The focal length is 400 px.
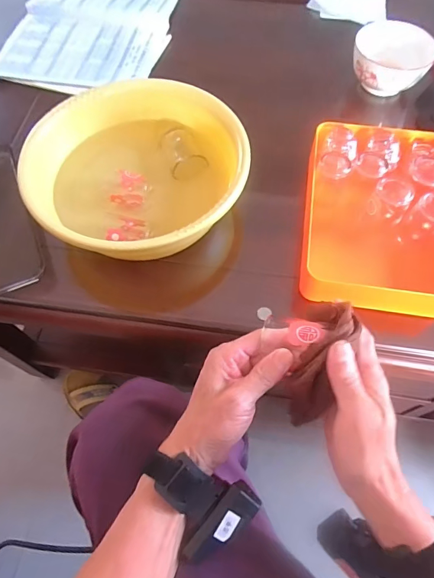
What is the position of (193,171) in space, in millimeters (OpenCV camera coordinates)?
(-35, -170, 571)

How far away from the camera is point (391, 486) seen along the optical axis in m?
0.294

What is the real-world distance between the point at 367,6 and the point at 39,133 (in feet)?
2.344

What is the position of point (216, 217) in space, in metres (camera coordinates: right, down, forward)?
(-0.001, -0.085, 0.470)

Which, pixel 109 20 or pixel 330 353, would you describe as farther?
pixel 109 20

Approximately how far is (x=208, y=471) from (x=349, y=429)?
0.128 m

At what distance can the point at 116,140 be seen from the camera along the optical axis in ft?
1.938

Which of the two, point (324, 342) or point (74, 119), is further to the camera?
point (74, 119)

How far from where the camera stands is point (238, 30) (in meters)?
0.766

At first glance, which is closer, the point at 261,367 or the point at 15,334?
the point at 261,367

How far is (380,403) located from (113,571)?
24.0 cm

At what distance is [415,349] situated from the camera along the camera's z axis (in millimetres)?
593

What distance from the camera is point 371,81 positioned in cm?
64.7

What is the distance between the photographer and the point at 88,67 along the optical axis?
2.348 ft

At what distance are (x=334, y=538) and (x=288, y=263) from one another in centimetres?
41.1

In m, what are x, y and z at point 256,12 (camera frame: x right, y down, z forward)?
(0.080, -0.556, 0.793)

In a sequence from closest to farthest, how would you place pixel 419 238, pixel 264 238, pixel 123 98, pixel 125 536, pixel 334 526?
pixel 125 536
pixel 334 526
pixel 419 238
pixel 123 98
pixel 264 238

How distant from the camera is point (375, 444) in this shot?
0.292 metres

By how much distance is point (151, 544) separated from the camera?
1.013 feet

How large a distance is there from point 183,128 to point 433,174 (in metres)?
0.357

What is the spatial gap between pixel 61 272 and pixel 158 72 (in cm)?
40.4

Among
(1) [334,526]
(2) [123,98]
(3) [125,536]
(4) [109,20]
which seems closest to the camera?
(3) [125,536]

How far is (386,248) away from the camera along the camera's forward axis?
1.789 feet
